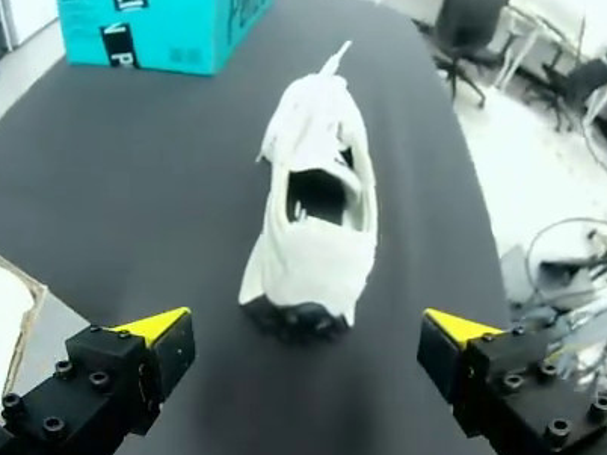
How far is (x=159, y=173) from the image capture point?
301mm

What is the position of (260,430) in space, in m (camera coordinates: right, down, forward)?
(-0.031, 0.147, 0.196)

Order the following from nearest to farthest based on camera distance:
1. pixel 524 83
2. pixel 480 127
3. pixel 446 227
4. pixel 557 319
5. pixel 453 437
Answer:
pixel 453 437, pixel 446 227, pixel 557 319, pixel 480 127, pixel 524 83

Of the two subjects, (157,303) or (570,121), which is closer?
(157,303)

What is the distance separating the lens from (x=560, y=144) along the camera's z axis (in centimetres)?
215.1

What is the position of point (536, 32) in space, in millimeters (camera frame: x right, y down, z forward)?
(2093, -1673, 1867)

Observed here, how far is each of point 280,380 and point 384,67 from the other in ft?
1.708

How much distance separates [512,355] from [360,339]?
0.621ft

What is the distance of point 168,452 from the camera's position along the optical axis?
6.77 inches

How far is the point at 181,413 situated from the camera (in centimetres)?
19.2

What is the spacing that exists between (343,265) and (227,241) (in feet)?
0.426

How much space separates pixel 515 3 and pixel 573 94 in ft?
3.671

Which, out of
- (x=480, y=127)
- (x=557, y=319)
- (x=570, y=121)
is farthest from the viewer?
(x=570, y=121)

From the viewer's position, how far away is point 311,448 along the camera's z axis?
194 millimetres

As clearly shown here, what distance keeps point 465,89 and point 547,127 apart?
39.43 inches

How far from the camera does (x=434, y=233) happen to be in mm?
322

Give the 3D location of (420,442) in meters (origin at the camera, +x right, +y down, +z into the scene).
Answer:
(0.091, 0.176, 0.203)

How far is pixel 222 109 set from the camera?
370 mm

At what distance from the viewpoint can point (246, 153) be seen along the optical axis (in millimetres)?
336

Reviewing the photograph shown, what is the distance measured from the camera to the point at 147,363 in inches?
3.02

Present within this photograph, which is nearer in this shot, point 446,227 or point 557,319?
point 446,227

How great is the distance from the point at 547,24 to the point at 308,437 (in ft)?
12.128

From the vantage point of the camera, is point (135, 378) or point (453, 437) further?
point (453, 437)
